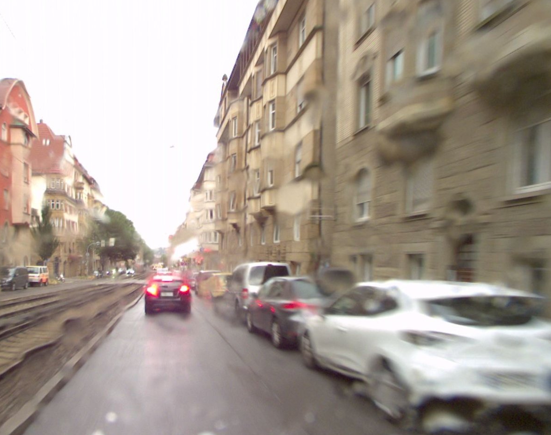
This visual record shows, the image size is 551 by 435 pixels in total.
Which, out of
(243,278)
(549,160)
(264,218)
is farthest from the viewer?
(264,218)

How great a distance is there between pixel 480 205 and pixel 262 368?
6556 mm

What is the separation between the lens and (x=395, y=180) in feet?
49.6

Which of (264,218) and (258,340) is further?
(264,218)

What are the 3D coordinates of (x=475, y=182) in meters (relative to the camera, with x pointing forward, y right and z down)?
(11.65, 4.13, -0.66)

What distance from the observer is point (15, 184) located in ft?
141

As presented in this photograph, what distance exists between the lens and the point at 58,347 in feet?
27.2

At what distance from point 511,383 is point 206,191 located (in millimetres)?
68430

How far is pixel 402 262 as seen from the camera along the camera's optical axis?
14.4 m

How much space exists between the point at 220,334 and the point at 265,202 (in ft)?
57.0

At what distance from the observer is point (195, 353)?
842 centimetres

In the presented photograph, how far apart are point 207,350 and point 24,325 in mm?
5589

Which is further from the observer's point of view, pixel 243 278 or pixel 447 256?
pixel 243 278

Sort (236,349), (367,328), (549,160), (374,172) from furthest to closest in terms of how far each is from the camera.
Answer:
(374,172)
(549,160)
(236,349)
(367,328)

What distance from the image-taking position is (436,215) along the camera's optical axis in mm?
12912

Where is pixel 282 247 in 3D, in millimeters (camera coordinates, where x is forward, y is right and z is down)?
(27097, 113, 1780)

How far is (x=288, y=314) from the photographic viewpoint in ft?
29.2

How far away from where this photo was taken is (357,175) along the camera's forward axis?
59.1 ft

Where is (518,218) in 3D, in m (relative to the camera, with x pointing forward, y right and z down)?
(10.40, 4.46, 0.12)

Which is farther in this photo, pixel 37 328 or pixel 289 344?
pixel 37 328

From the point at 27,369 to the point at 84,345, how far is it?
206 cm

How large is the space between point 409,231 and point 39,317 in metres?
11.7

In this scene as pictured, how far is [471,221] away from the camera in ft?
37.7
